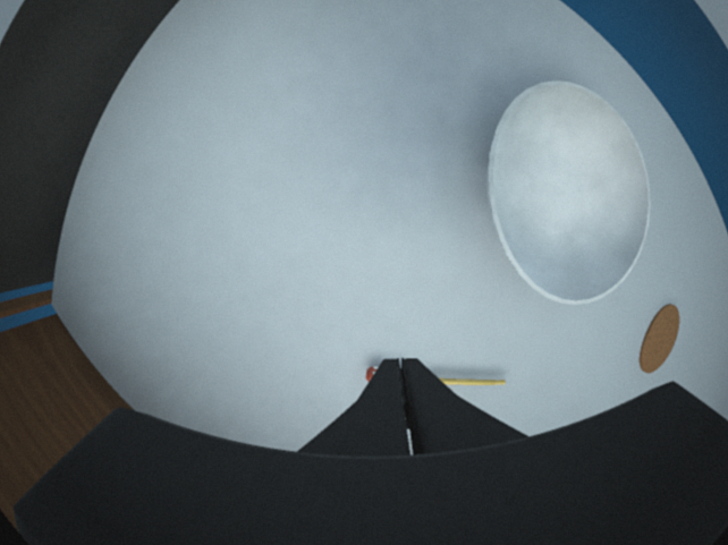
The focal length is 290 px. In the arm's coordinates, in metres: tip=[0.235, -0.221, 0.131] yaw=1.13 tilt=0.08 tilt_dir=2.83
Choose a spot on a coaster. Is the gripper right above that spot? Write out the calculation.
Coaster: pixel (659, 338)
Going straight down, the gripper lands at: (389, 300)
Offset right in the picture ≈ 0.340 m
Offset up in the picture ≈ -0.076 m
Picture right, in the arm's axes = (cos(yaw), sin(yaw)) = (cos(1.13), sin(1.13)) = (0.427, 0.904)
Picture up, in the arm's axes = (-sin(yaw), cos(yaw)) = (-0.904, 0.427)
Move = offset right · picture right + offset up · picture up = 0.340 · (0.427, 0.904) + (-0.076) · (-0.904, 0.427) = (0.214, 0.275) m
Goal = tip + move = (0.235, -0.221) + (0.214, 0.275) = (0.449, 0.054) m
Distance to move = √(0.214² + 0.275²) = 0.348 m
Lined up (within 0.02 m)? 0.348 ≥ 0.02, so no
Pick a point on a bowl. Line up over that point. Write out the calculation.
Bowl: pixel (568, 192)
Going straight down, the gripper lands at: (389, 300)
Offset right in the picture ≈ 0.154 m
Offset up in the picture ≈ 0.086 m
Picture right, in the arm's axes = (cos(yaw), sin(yaw)) = (cos(1.13), sin(1.13)) = (0.427, 0.904)
Picture up, in the arm's axes = (-sin(yaw), cos(yaw)) = (-0.904, 0.427)
Move = offset right · picture right + offset up · picture up = 0.154 · (0.427, 0.904) + 0.086 · (-0.904, 0.427) = (-0.012, 0.176) m
Goal = tip + move = (0.235, -0.221) + (-0.012, 0.176) = (0.223, -0.045) m
Distance to move = √((-0.012)² + 0.176²) = 0.176 m
Lined up before moving (within 0.02 m)? 0.176 ≥ 0.02, so no
